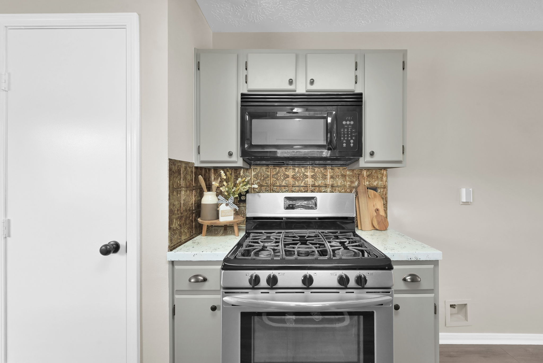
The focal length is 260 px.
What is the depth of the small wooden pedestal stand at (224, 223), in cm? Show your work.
Opposite edges: (198, 221), (245, 217)
Actual span ~ 32.1 cm
Apparent span = sqrt((245 - 198)**2 + (221 - 217)**2) = 47 px
Distance from the camera = focal length * actual span / apparent span = 260 * 32.1 / 47 = 177.6 cm
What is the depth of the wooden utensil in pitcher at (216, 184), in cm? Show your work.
Opposite edges: (218, 175), (213, 192)
Actual span ~ 12.3 cm
Apparent span = sqrt((218 - 213)**2 + (192 - 175)**2) = 18 px
Distance from the camera = focal length * actual span / apparent span = 260 * 12.3 / 18 = 177.7 cm
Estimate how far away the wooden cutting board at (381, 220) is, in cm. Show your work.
Opposite edges: (378, 208), (378, 230)
Actual span ~ 16.4 cm
Apparent span = 230 - 208 = 22 px
Distance from the camera = focal length * actual span / apparent span = 260 * 16.4 / 22 = 193.8 cm
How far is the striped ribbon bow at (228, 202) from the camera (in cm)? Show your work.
Opposite edges: (218, 199), (238, 207)
Actual span ~ 15.4 cm
Apparent span = sqrt((238 - 218)**2 + (207 - 199)**2) = 22 px
Distance from the camera = focal length * actual span / apparent span = 260 * 15.4 / 22 = 182.0 cm
